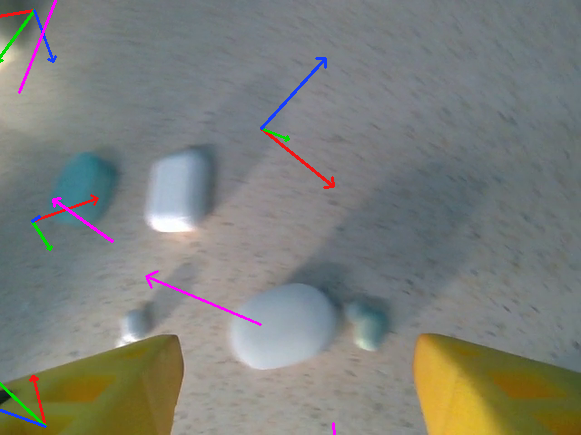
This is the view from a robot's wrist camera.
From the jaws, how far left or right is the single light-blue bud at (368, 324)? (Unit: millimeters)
Right by 39 mm.

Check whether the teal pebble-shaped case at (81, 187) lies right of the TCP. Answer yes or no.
No.

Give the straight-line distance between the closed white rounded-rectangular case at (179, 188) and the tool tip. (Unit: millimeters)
175 mm.

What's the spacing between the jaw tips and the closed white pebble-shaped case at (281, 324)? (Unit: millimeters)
95 mm.

